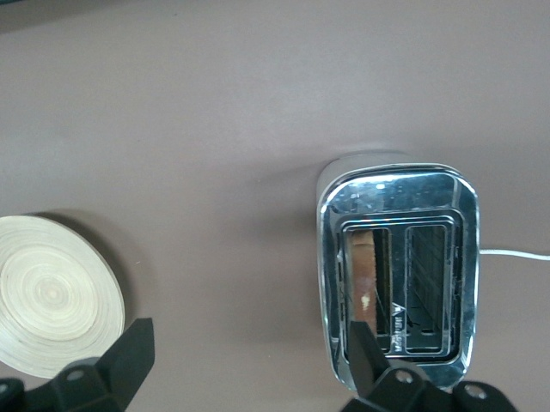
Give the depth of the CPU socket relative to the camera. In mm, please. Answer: Not in frame
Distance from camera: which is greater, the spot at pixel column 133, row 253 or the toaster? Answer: spot at pixel column 133, row 253
